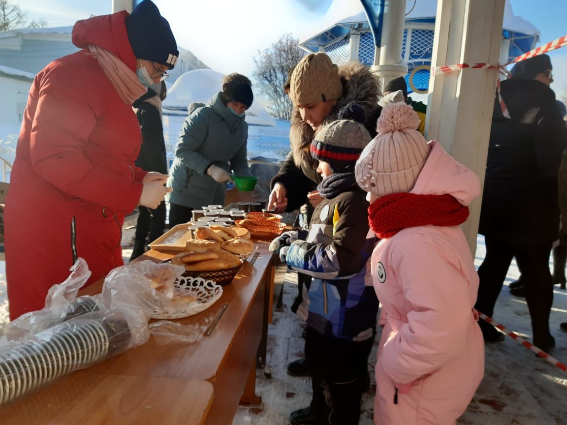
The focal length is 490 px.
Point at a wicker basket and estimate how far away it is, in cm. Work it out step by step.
Location: (215, 274)
Endpoints: (164, 261), (236, 275)
Apparent size = sqrt((236 - 164)**2 + (275 - 261)**2) = 73 px
Real size ~ 21.8 cm
Depth = focal length * real size / apparent size = 490 * 21.8 / 73 = 146.3 cm
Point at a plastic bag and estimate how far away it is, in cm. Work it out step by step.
Location: (52, 305)
Endpoints: (8, 340), (90, 272)
Apparent size = sqrt((90 - 8)**2 + (340 - 272)**2) = 107 px
Real size ~ 23.5 cm
Depth = focal length * real size / apparent size = 490 * 23.5 / 107 = 107.6 cm
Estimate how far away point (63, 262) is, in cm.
157.5
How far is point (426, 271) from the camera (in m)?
1.27
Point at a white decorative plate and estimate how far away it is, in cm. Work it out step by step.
Location: (197, 291)
Endpoints: (152, 318), (216, 284)
Apparent size = sqrt((216 - 152)**2 + (318 - 284)**2) = 72 px
Real size ~ 20.3 cm
Depth = focal length * real size / apparent size = 490 * 20.3 / 72 = 138.2 cm
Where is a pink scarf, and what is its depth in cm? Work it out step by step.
Location: (118, 75)
Endpoints: (92, 44), (138, 97)
Apparent size = sqrt((138 - 92)**2 + (97 - 44)**2) = 70 px
Real size ~ 23.0 cm
Depth = focal length * real size / apparent size = 490 * 23.0 / 70 = 161.0 cm
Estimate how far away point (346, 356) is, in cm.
178.2
